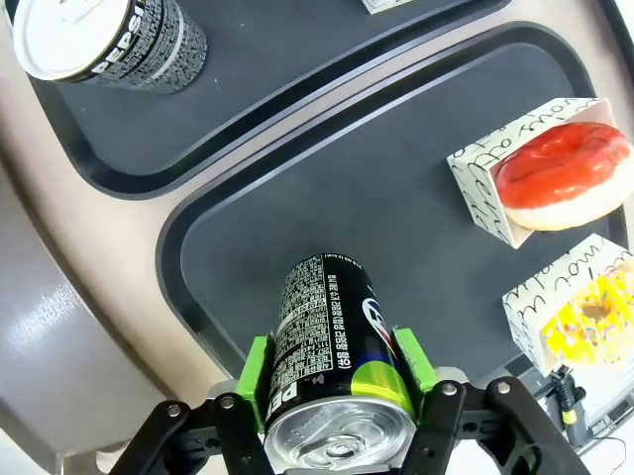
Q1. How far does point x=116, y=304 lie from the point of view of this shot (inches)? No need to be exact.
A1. 9

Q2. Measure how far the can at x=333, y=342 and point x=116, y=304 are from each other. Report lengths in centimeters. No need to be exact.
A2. 20

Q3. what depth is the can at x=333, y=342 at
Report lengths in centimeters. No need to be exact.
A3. 12

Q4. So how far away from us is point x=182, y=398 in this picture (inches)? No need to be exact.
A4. 11

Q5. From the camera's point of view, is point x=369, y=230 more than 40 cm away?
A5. no

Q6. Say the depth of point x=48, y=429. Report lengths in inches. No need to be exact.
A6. 11

